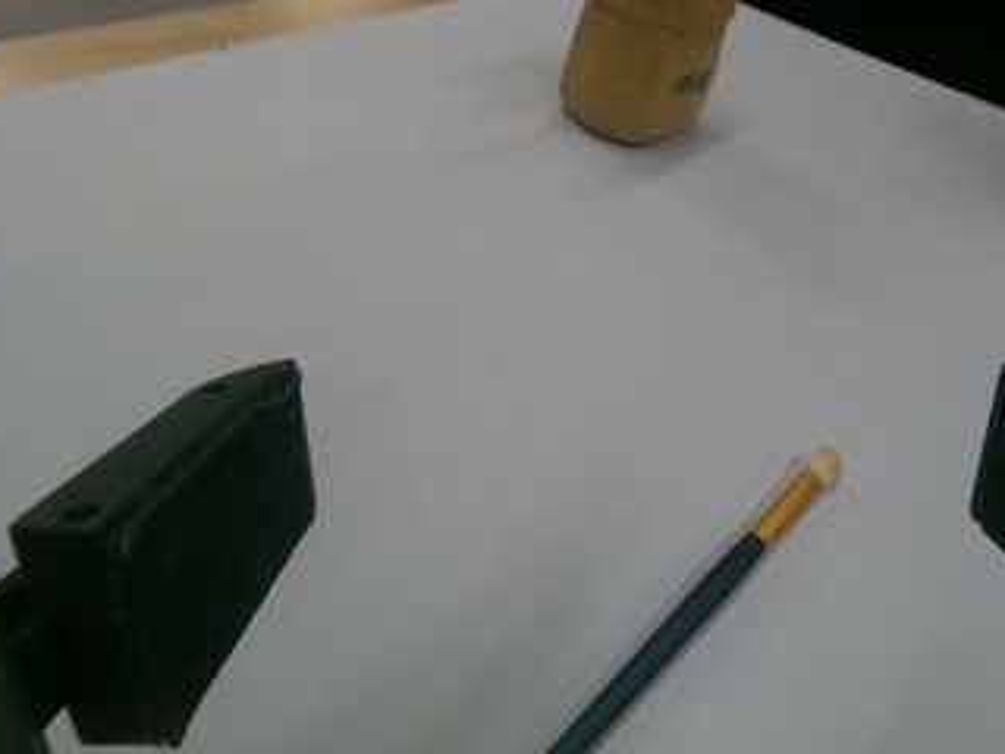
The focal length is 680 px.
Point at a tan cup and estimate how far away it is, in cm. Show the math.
Pixel: (642, 58)
Edge pixels: (571, 41), (710, 81)
Span in the image = √((710 − 571)² + (81 − 41)²) = 145 px
True span ≈ 7.3 cm
Distance from the camera = focal length × true span ÷ span in the image = 680 × 7.3 ÷ 145 = 34.2 cm
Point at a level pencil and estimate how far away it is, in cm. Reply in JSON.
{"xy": [818, 479], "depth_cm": 21.6}
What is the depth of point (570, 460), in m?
0.210
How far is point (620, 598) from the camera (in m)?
0.182
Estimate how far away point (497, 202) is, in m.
0.300
